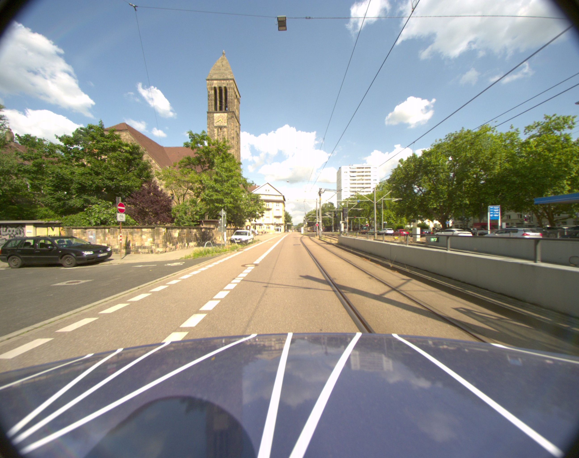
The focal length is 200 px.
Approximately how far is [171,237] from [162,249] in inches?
52.6

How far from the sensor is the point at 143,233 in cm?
1332

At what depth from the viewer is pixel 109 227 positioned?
15156mm

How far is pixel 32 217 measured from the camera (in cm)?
2112

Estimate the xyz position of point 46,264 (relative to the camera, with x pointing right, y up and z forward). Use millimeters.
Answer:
(-11411, -1559, 9491)

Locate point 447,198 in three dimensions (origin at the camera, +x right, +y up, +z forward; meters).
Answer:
(30.75, 6.42, 39.81)

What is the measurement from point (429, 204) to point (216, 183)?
143 ft

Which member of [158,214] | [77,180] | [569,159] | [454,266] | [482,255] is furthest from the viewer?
[569,159]

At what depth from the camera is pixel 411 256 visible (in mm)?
6976

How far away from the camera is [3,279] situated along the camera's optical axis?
25.8 ft

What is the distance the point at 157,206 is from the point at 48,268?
9.32 metres

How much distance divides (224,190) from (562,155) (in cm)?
5652

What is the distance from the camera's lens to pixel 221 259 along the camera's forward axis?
1186 cm

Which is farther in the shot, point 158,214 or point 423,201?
point 423,201

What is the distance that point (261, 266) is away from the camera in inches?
369

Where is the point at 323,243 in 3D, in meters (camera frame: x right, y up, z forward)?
(3.42, -1.31, 21.50)

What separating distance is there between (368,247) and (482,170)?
46117 mm

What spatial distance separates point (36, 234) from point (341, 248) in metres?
21.5

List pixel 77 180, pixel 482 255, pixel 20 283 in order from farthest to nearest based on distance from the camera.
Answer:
pixel 77 180
pixel 482 255
pixel 20 283

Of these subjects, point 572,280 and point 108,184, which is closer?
point 572,280

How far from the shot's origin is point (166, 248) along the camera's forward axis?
45.2ft

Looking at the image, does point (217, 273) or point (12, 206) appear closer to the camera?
point (217, 273)

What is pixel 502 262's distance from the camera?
1087 cm
